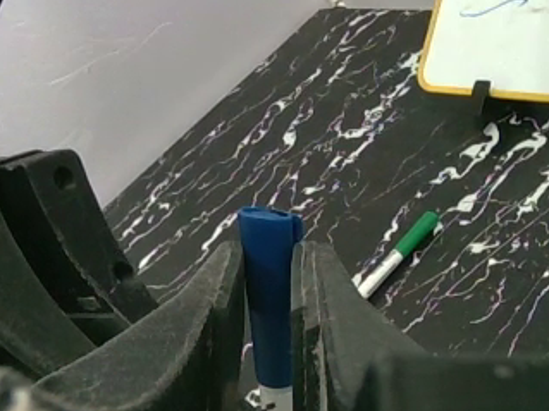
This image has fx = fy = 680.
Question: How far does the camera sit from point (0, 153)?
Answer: 745mm

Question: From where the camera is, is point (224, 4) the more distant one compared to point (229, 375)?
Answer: yes

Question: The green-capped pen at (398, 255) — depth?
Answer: 492mm

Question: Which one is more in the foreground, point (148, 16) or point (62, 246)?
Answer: point (62, 246)

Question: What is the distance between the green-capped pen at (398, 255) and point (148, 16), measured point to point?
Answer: 472mm

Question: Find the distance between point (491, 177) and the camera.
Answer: 515mm

